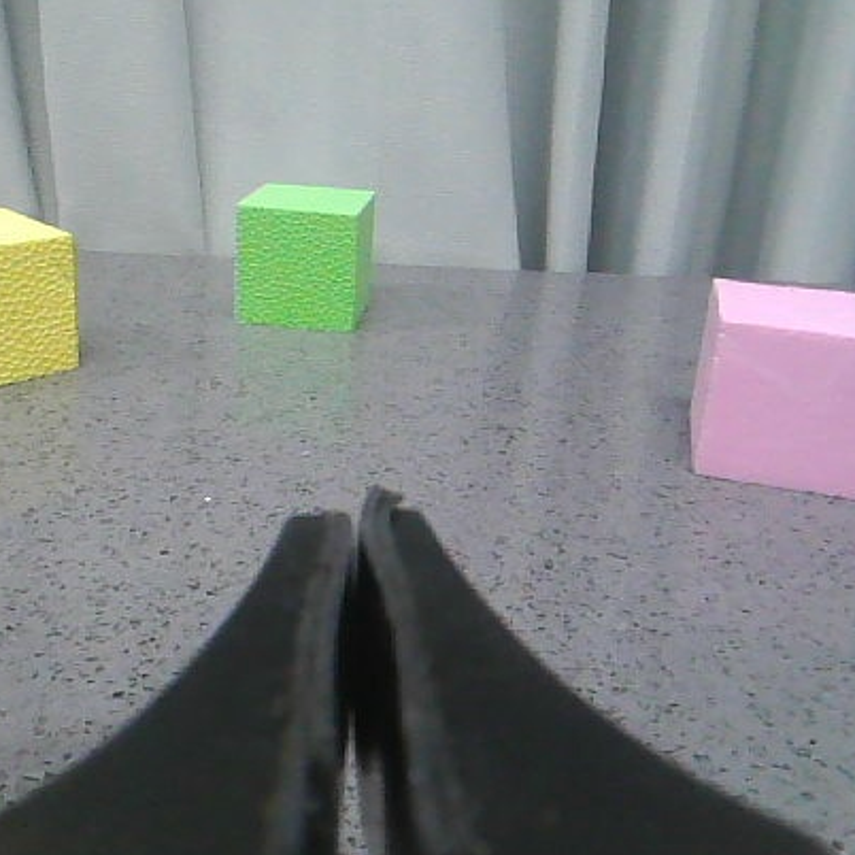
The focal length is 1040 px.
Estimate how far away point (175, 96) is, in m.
0.61
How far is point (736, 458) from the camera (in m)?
0.38
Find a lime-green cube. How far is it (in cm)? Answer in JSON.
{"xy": [305, 237], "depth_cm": 50.2}
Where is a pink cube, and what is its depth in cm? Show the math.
Position in the image: (802, 375)
Edges: (786, 486), (817, 290)
Size in pixels = √((817 − 786)² + (486 − 290)²) = 198 px
Real size ≈ 7.5 cm
Distance = focal length × real size / size in pixels = 1040 × 7.5 / 198 = 39.4 cm
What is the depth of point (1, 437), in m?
0.38
